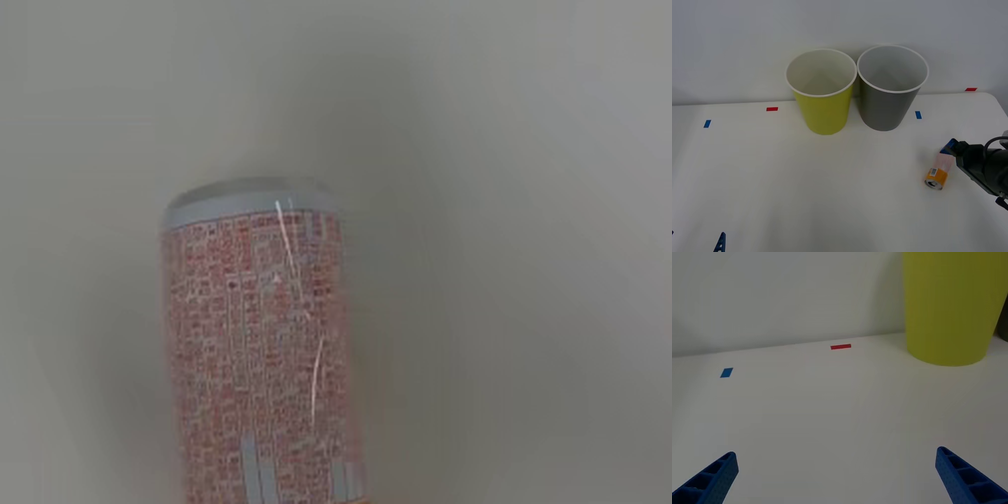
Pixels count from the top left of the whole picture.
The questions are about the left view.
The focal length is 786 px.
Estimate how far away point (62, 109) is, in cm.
27.7
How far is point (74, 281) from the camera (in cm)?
27.4
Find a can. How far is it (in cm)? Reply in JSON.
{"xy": [271, 435], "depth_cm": 19.7}
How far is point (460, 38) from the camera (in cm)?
23.1
